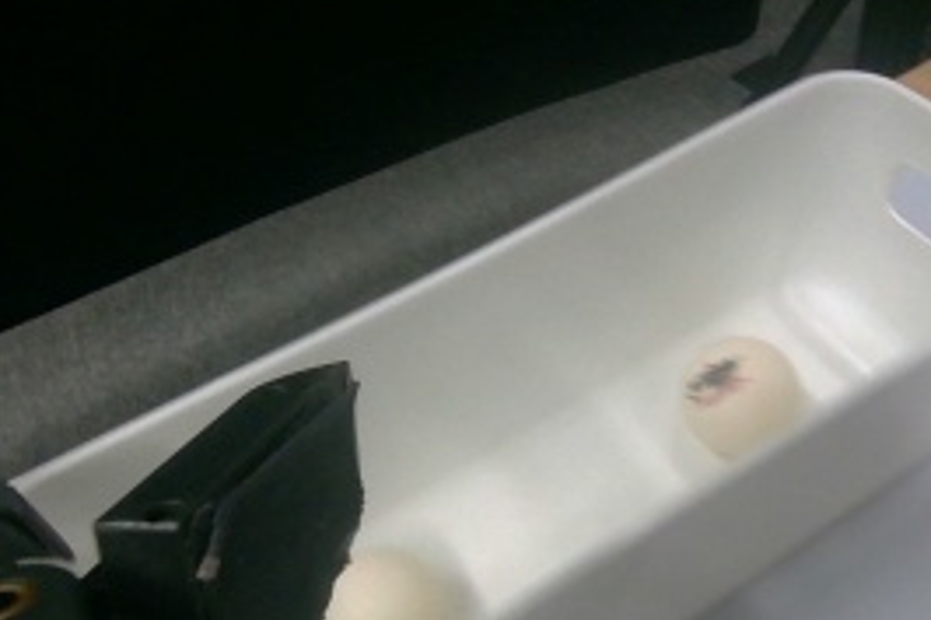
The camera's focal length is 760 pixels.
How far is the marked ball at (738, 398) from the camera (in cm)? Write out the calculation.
Actual size ≈ 3.8 cm
Edges: (698, 439), (782, 355)
Size in pixels = sqrt((782 - 698)^2 + (439 - 355)^2) = 119 px
Distance from the camera = focal length * actual size / size in pixels = 760 * 3.8 / 119 = 24.3 cm
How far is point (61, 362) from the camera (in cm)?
121.4
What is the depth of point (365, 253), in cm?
128.0
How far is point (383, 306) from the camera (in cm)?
20.3
